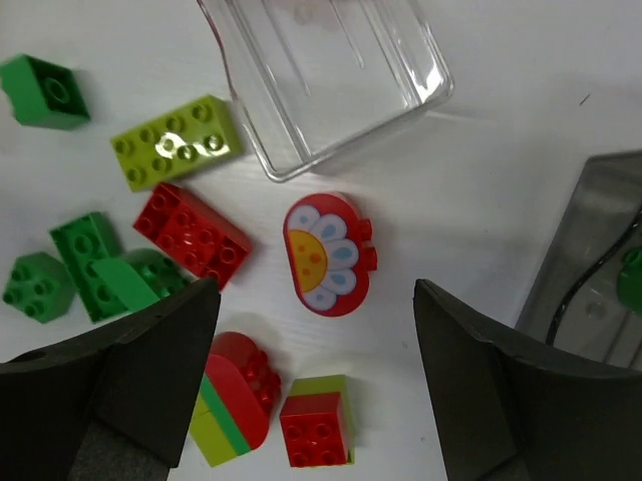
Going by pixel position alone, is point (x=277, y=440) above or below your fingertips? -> below
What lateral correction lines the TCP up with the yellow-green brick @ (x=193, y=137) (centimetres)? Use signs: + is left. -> +7
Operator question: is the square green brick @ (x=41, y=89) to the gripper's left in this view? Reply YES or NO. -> YES
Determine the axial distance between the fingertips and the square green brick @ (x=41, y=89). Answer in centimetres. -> 11
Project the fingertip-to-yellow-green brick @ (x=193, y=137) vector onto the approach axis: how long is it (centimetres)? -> 9
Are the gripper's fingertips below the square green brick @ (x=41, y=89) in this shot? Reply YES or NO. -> YES
